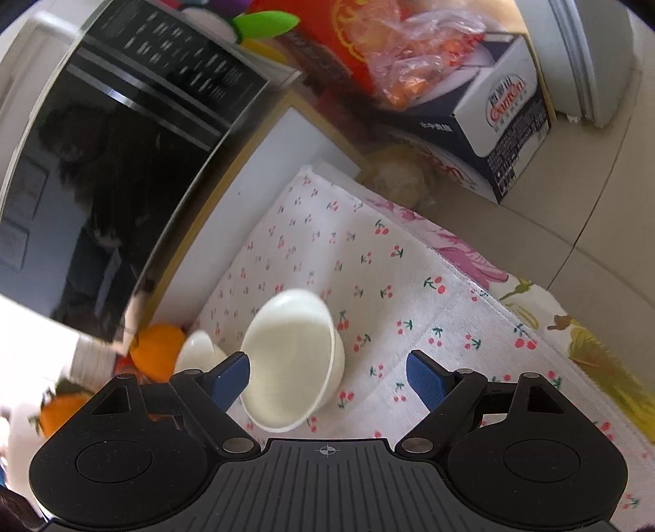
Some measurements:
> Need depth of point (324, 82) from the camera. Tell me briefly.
The depth of point (324, 82) is 553 mm.
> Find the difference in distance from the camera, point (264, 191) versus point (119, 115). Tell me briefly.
Point (264, 191) sits deeper in the scene than point (119, 115), by 168 mm.
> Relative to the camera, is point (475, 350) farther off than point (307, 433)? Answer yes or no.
no
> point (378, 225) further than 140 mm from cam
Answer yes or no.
yes
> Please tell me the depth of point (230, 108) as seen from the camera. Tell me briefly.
The camera sees point (230, 108) at a depth of 297 mm.
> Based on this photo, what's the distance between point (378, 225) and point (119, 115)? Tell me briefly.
The direct distance between point (378, 225) and point (119, 115) works out to 315 mm.
